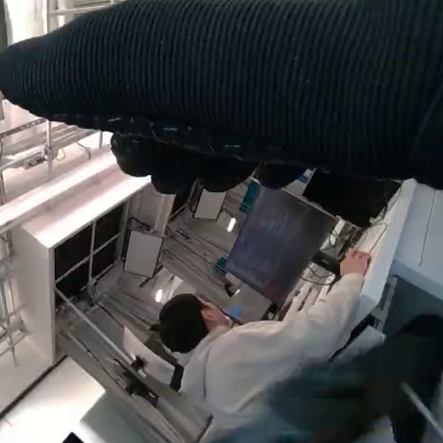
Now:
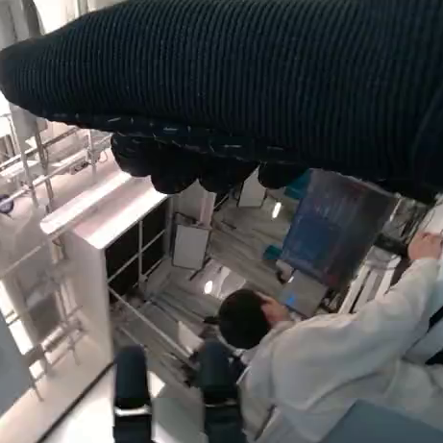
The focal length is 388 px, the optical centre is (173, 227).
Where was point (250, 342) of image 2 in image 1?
[187, 346]
